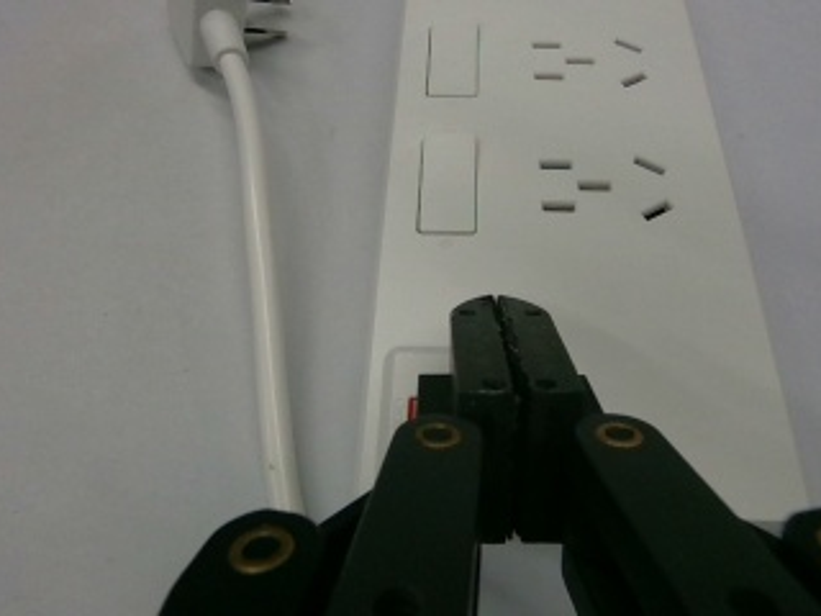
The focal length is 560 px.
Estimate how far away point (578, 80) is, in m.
0.151
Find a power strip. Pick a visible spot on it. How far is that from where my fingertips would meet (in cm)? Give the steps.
Where the fingertips would meet: pixel (489, 340), depth ≈ 11.2 cm
Power strip: pixel (560, 206), depth ≈ 13.3 cm
Forward = object depth − fingertip depth = 13.3 − 11.2 = 2.1 cm
Right of the fingertips ≈ 1.9 cm
Down from the fingertips ≈ -3.1 cm
Distance = √(forward² + right² + down²) = √(2.1² + 1.9² + (-3.1)²) = 4.2 cm
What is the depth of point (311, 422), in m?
0.135
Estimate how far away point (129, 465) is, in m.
0.130
